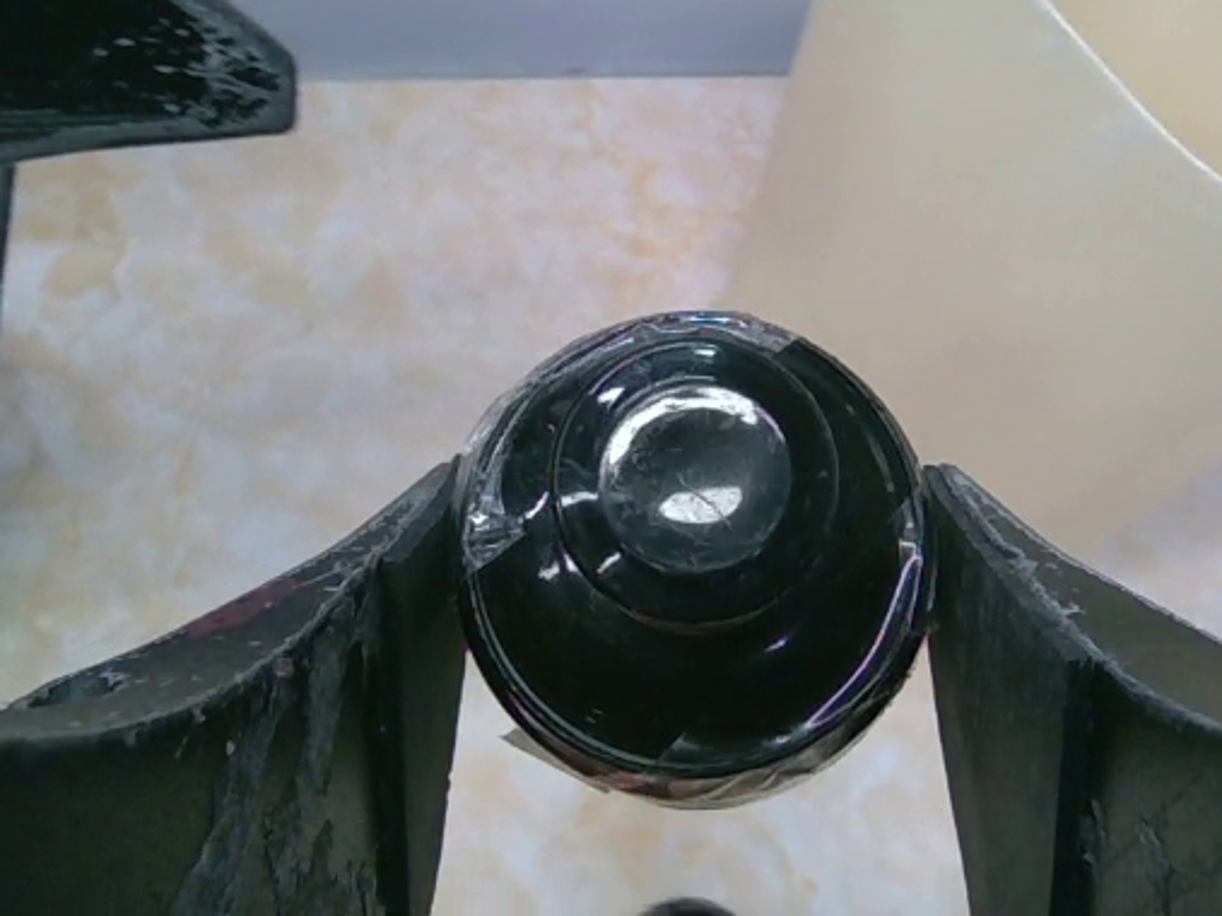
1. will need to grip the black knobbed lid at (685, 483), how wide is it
~52 millimetres
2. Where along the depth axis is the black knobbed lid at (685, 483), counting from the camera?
~116 millimetres
